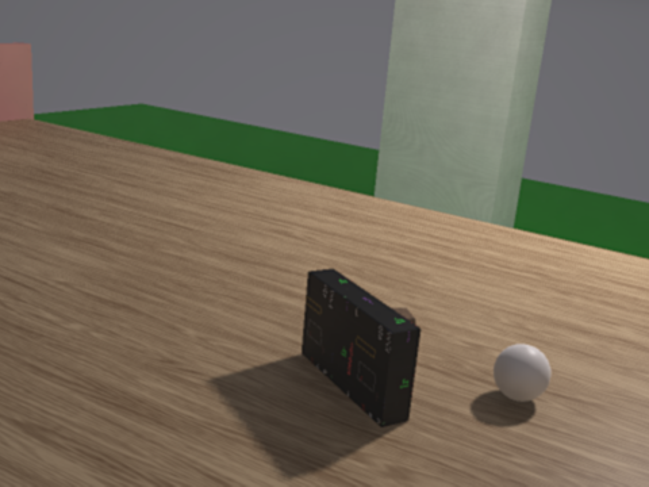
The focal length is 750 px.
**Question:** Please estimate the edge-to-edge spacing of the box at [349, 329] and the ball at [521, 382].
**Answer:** Approx. 0.079 m

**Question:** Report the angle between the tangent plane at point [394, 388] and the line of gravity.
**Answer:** Approx. 0°

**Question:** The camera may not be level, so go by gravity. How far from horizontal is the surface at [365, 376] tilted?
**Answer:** Approx. 90°

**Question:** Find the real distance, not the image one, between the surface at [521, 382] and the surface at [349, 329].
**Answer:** Approx. 0.132 m

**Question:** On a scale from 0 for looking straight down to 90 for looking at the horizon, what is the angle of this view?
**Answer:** Approx. 72°

